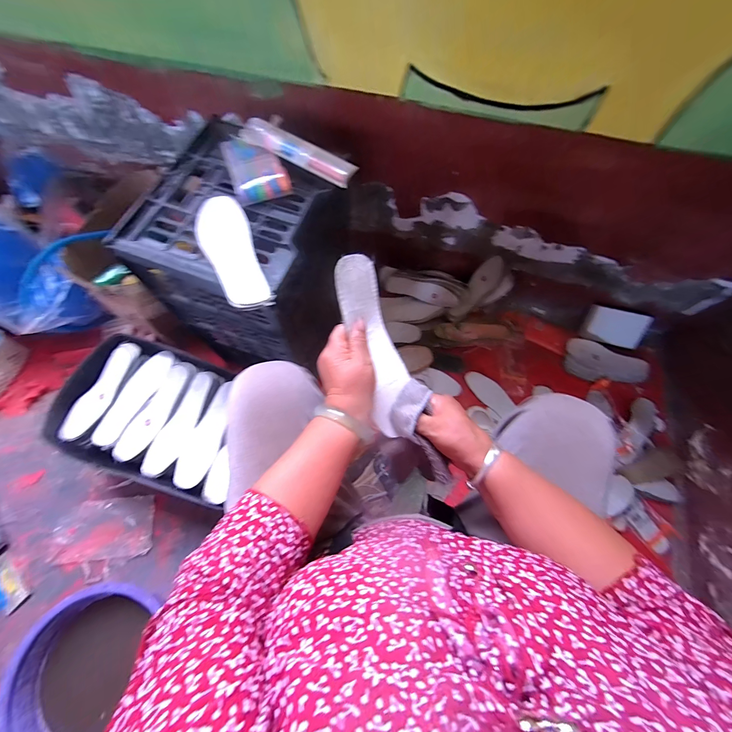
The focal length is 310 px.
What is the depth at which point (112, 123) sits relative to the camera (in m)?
0.75

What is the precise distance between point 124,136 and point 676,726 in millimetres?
1262

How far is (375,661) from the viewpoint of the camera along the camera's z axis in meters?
0.19

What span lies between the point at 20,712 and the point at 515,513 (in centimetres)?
94.6

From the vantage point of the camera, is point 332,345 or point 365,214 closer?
point 332,345

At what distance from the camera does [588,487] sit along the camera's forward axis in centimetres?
37.5

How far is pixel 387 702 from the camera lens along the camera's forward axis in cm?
16.5

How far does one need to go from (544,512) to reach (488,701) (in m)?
0.20

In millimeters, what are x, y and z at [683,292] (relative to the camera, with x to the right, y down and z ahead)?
(848, -197, 821)

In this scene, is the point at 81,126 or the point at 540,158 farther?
the point at 81,126

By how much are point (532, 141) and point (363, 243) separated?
1.454ft

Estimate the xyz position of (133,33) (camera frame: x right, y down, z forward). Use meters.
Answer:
(-0.494, -0.708, 0.654)

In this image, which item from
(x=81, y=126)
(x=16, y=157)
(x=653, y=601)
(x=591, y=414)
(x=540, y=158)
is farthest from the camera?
(x=16, y=157)

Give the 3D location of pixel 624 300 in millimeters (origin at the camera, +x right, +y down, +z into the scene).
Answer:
(758, -191, 901)

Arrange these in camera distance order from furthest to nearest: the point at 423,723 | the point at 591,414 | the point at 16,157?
the point at 16,157
the point at 591,414
the point at 423,723

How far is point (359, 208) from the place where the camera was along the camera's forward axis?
30.85 inches

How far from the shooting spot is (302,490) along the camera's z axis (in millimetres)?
302

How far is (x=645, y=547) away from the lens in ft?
2.45

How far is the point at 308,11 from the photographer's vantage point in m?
0.50

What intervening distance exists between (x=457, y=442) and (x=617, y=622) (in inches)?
6.93

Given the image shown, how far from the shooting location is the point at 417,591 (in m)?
0.23

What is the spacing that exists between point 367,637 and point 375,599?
0.073 ft

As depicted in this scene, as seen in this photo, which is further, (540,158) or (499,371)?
(499,371)
